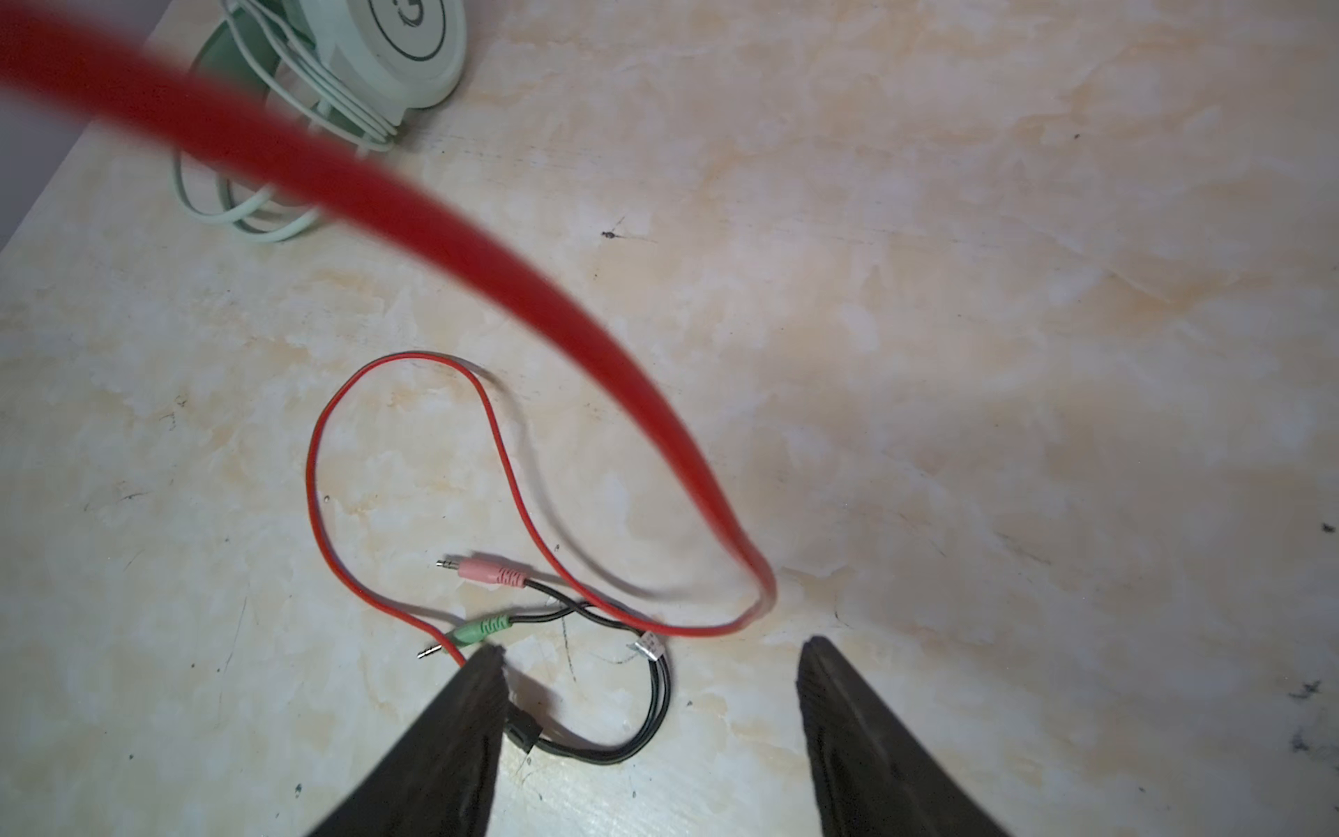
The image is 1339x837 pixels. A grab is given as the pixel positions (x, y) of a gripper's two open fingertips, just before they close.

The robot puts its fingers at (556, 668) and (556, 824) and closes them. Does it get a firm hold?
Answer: No

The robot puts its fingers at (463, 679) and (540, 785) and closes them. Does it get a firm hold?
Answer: No

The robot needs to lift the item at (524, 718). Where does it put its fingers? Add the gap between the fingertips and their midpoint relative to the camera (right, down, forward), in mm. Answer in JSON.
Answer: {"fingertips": [[509, 804], [571, 670]], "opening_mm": 53, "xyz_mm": [-45, 133, 197]}

